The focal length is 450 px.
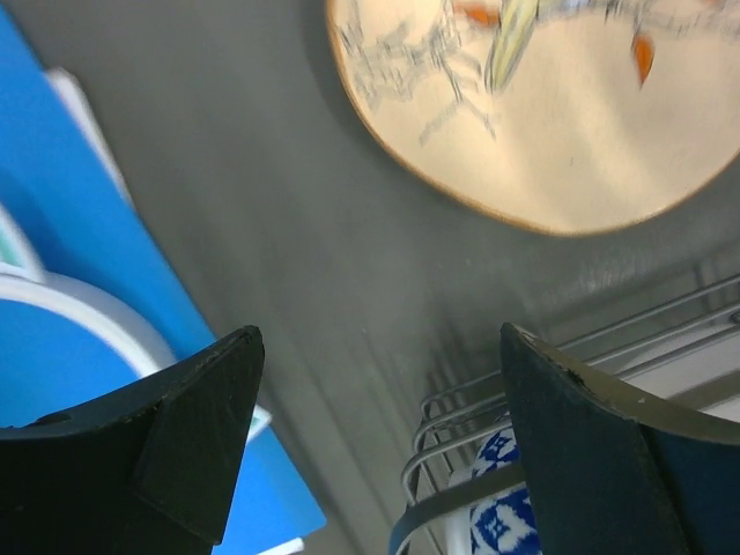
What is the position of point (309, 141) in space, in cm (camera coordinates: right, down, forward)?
(-3.2, -6.6, 21.7)

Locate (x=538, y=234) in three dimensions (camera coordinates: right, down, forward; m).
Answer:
(0.082, -0.022, 0.228)

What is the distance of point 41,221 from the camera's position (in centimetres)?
21.9

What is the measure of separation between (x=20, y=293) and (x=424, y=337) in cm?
19.1

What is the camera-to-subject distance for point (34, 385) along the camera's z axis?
241mm

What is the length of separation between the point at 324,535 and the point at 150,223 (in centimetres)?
20.7

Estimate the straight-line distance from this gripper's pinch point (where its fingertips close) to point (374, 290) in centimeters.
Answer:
8.7

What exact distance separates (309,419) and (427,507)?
112 millimetres

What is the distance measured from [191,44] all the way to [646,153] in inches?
8.47

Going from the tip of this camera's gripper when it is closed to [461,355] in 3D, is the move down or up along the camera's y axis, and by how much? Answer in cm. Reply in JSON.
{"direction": "down", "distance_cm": 2.3}

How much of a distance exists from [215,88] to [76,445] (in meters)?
0.191

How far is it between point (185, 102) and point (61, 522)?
0.196 metres

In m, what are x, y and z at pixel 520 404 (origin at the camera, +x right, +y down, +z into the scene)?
(0.040, 0.035, 0.124)

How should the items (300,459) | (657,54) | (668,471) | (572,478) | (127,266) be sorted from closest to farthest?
1. (668,471)
2. (572,478)
3. (657,54)
4. (127,266)
5. (300,459)

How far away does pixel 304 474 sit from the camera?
10.31 inches

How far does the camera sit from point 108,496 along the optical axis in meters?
0.067

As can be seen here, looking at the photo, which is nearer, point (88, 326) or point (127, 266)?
point (88, 326)

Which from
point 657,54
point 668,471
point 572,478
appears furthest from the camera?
point 657,54

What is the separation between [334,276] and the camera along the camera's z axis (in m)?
0.234

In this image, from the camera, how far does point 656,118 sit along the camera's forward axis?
205 mm

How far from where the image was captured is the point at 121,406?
8.1 cm

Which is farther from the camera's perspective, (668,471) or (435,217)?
(435,217)

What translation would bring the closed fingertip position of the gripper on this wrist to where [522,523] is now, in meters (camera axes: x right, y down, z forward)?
(0.051, 0.068, 0.010)

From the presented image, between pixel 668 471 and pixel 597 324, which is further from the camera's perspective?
pixel 597 324

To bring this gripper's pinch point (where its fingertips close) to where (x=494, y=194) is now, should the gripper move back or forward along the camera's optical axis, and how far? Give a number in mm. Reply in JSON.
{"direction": "forward", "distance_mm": 52}

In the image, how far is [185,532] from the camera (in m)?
0.092

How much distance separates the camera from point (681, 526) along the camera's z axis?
62 mm
